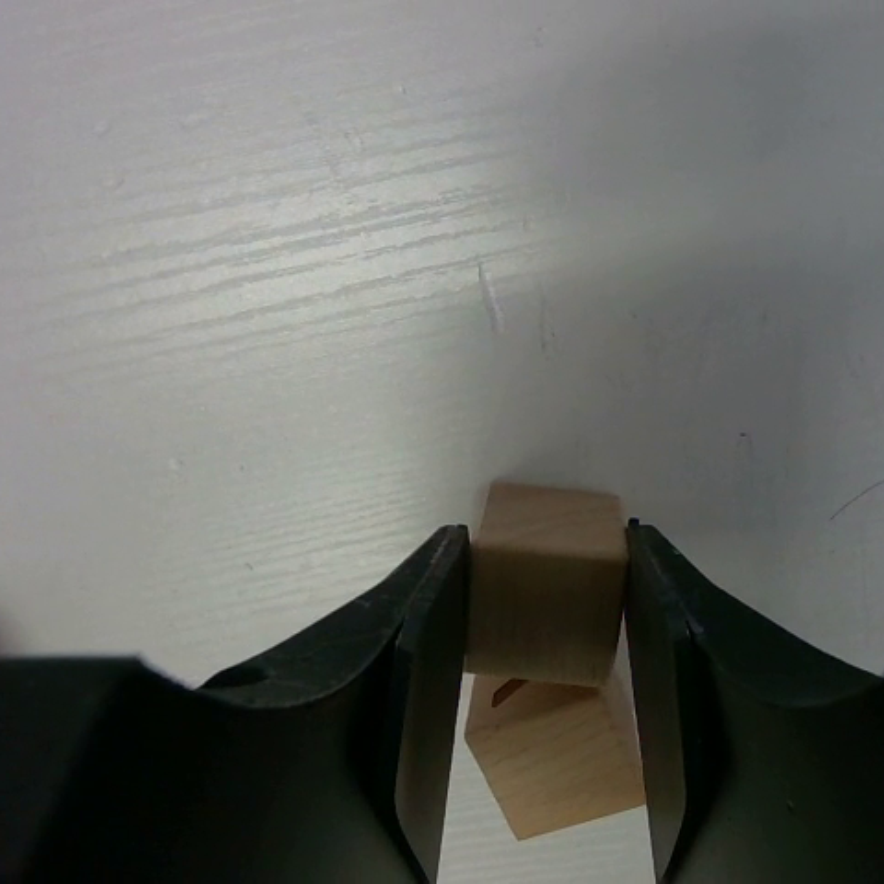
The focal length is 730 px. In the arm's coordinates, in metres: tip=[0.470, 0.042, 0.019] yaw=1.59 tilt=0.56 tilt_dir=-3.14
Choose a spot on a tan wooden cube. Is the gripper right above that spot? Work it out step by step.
Tan wooden cube: pixel (547, 597)
Where the gripper would land: (544, 540)
Error right in the image ≈ 0.001 m
Error up in the image ≈ -0.003 m
Image right, in the arm's axes = (cos(yaw), sin(yaw)) = (cos(1.59), sin(1.59)) = (-0.019, 1.000)
Image up, in the arm's axes = (-sin(yaw), cos(yaw)) = (-1.000, -0.019)
Move = error right × image right + error up × image up = 0.001 × (-0.019, 1.000) + (-0.003) × (-1.000, -0.019) = (0.003, 0.001) m
Target = tip + move = (0.470, 0.042) + (0.003, 0.001) = (0.473, 0.043) m
Distance to move = √(0.003² + 0.001²) = 0.003 m
Lined up (within 0.02 m)? 0.003 < 0.02, so yes
